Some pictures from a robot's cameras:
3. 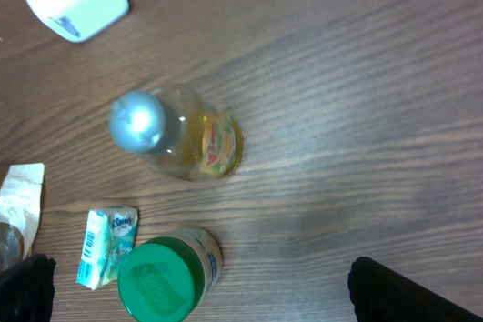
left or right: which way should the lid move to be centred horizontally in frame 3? Right.
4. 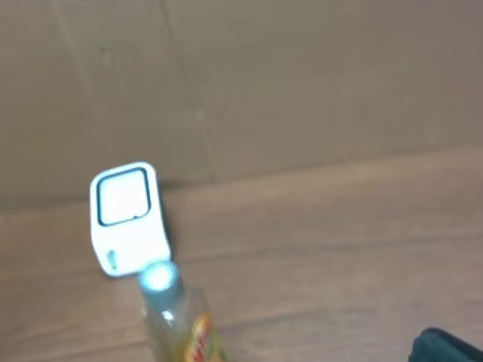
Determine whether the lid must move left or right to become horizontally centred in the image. Right.
